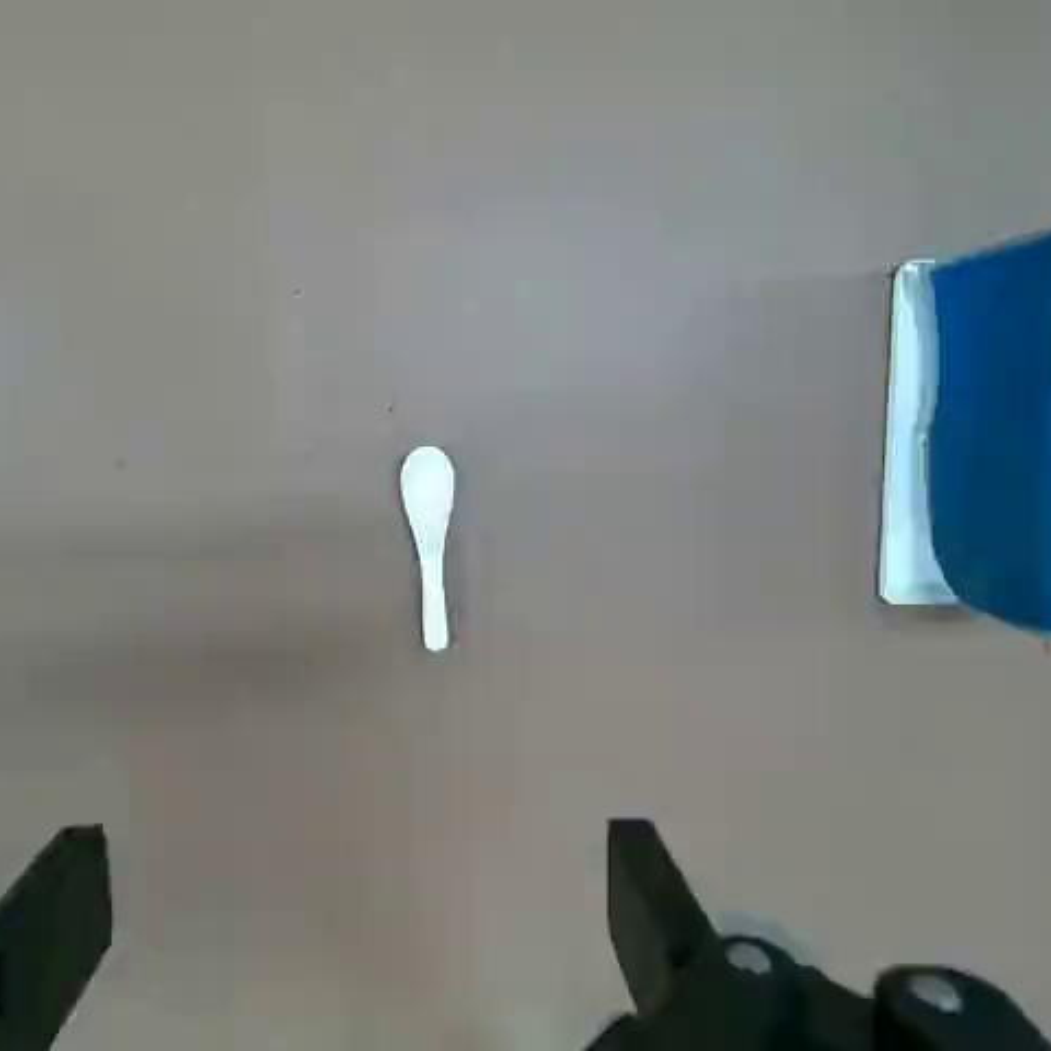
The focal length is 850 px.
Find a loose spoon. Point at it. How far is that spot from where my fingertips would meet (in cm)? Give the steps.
Where the fingertips would meet: pixel (365, 826), depth ≈ 15.6 cm
Loose spoon: pixel (430, 546), depth ≈ 59.4 cm
Ahead = object depth - fingertip depth = 59.4 - 15.6 = 43.8 cm
Right of the fingertips ≈ 2.1 cm
Down from the fingertips ≈ -4.3 cm
Distance = sqrt(ahead^2 + right^2 + down^2) = sqrt(43.8^2 + 2.1^2 + (-4.3)^2) = 44.1 cm
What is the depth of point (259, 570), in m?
0.609
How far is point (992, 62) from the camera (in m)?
0.551
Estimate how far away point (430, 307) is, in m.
0.578
